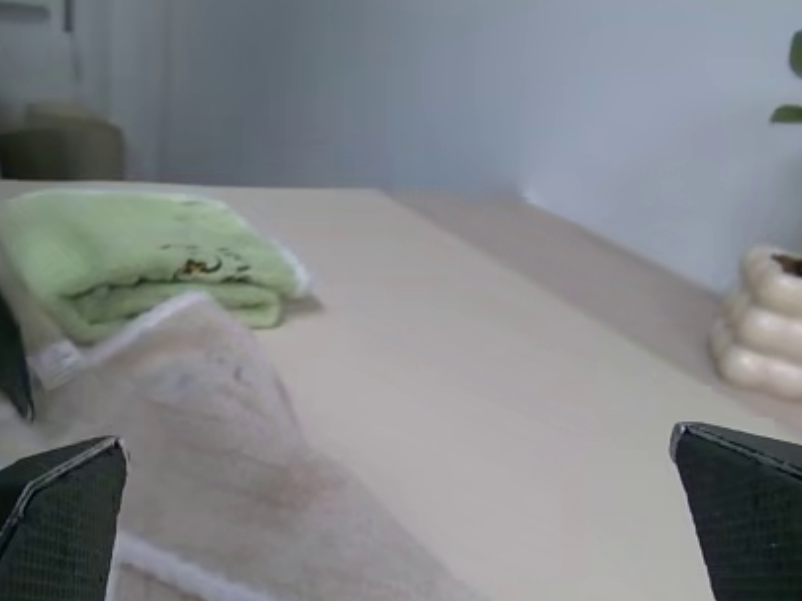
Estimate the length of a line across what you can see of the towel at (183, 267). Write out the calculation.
Physical size ≈ 16.4 cm
Opposite edges: (14, 267), (304, 267)
Size in pixels = 304 - 14 = 290 px
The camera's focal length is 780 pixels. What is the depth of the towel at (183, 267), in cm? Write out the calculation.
Depth = focal length · physical size / size in pixels = 780 · 16.4 / 290 = 44.1 cm
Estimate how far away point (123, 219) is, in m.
0.46
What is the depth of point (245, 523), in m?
0.29
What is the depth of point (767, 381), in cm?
51.8
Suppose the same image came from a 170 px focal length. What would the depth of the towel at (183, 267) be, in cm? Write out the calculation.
Depth = focal length · physical size / size in pixels = 170 · 16.4 / 290 = 9.6 cm
